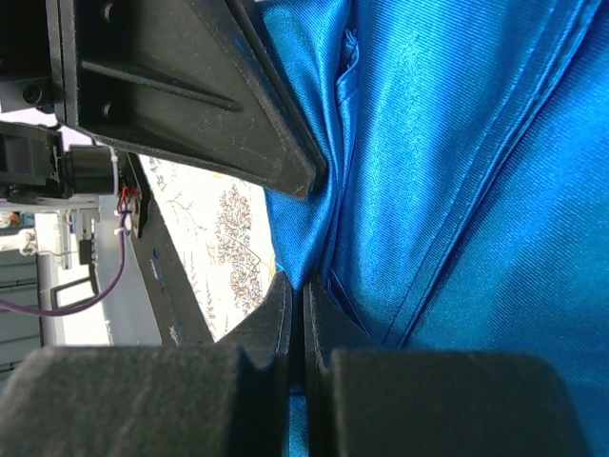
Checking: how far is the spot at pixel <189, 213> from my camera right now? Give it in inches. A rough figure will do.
The camera is 11 inches from the spot at pixel <189, 213>.

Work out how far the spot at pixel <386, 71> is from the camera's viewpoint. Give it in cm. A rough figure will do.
Around 11 centimeters.

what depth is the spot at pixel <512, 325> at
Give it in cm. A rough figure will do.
That's 9 centimeters.

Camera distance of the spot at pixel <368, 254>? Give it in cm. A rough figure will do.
About 13 centimeters from the camera.

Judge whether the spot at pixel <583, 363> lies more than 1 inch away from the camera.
Yes

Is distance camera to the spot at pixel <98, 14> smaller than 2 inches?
No

